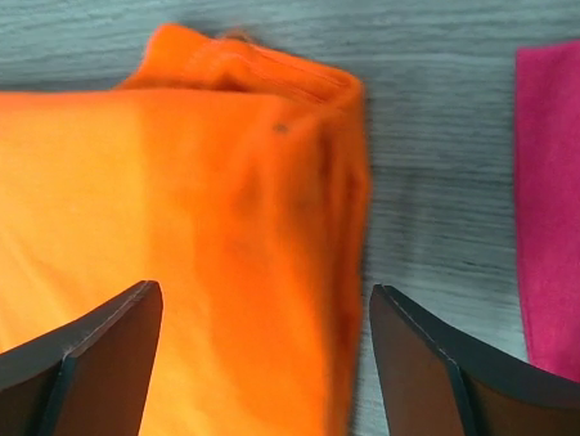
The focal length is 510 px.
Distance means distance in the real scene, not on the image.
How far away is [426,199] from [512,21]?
5.4cm

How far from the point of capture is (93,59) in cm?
20.2

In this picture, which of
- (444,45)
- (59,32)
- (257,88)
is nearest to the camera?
(444,45)

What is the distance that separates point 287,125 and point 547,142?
0.07 m

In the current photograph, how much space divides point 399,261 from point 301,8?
0.285 feet

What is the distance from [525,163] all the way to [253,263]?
8.6 cm

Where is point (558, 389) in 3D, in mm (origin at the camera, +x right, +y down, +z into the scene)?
(38, 25, 72)

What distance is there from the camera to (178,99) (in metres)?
0.16

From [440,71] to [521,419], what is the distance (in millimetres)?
110

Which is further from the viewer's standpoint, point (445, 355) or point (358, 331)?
point (358, 331)

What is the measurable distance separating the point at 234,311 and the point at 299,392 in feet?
0.12

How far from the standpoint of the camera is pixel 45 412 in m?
0.07

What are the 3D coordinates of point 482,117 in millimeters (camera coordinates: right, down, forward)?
(55, -28, 145)

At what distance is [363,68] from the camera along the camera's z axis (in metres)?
0.16

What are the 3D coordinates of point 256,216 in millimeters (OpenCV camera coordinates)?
(-11, 0, 160)

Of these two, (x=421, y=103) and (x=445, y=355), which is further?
(x=421, y=103)

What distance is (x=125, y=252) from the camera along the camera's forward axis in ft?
0.62

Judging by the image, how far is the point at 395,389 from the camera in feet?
0.40

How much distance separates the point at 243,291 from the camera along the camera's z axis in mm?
171

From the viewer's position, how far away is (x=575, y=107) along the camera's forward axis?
132mm

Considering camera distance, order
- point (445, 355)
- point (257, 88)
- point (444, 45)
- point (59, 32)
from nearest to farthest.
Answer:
point (445, 355) → point (444, 45) → point (257, 88) → point (59, 32)

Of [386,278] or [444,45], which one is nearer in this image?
[444,45]

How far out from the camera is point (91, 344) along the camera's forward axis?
9.2cm
